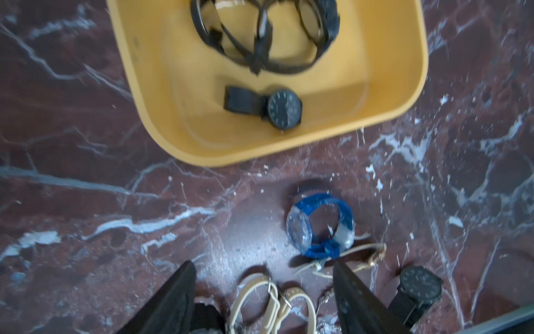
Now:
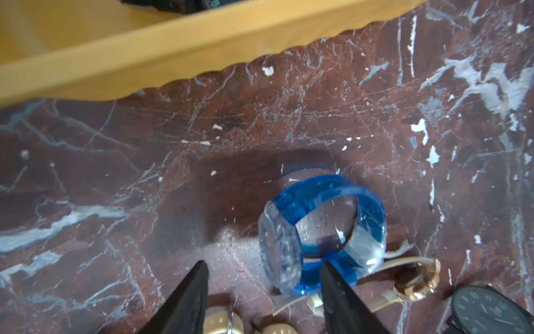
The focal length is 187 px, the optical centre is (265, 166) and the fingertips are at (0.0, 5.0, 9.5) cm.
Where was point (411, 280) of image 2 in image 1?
[371, 255]
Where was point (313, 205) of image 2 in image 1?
[316, 206]
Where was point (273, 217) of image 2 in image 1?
[297, 212]
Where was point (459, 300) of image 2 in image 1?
[404, 274]
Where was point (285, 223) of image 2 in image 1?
[304, 214]
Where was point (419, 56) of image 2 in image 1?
[366, 134]
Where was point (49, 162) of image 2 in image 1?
[181, 183]
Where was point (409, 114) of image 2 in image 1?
[364, 162]
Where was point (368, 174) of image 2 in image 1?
[344, 194]
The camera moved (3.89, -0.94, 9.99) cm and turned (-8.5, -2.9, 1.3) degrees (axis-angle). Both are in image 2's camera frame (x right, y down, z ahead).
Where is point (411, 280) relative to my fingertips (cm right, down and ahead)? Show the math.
Match in image 1: (371, 255)
Lens distortion: small
Without the rotation = (371, 255) rotated by (8.5, 2.9, -1.3) degrees = (379, 223)
Parallax in y = 223 − 280 = -57 px
Pixels from centre = 223 − 166 = 57 px
Depth = (focal length × move down − pixels from centre × move ahead) ÷ parallax = (187 × (-0.94) − 57 × 9.99) ÷ (-57) = (-175.78 − 569.43) ÷ (-57) = -745.21 ÷ (-57) = 13.1 cm
Right of the camera ≈ 10.3 cm
Down from the camera ≈ 7.5 cm
From the fingertips = (right, down, depth) − fingertips = (10.3, 7.5, 13.1) − (0.0, 5.0, 9.5) = (10.3, 2.5, 3.6) cm
If I closed now, would that point be between the fingertips? no
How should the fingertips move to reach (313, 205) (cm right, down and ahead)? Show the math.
Match in image 1: (316, 206)
Lens distortion: small, but non-square pixels can throw off triangulation
Estimated depth ≈ 9.5 cm
Right of the camera = (x − centre x) × depth ÷ focal length = (313 − 265) × 9.5 ÷ 187 = 2.4 cm
Down from the camera = (y − centre y) × depth ÷ focal length = (205 − 166) × 9.5 ÷ 187 = 2.0 cm
From the fingertips = (right, down, depth) − fingertips = (2.4, 2.0, 9.5) − (0.0, 5.0, 9.5) = (2.4, -3.0, 0.0) cm
If I closed now, would that point be between the fingertips? no
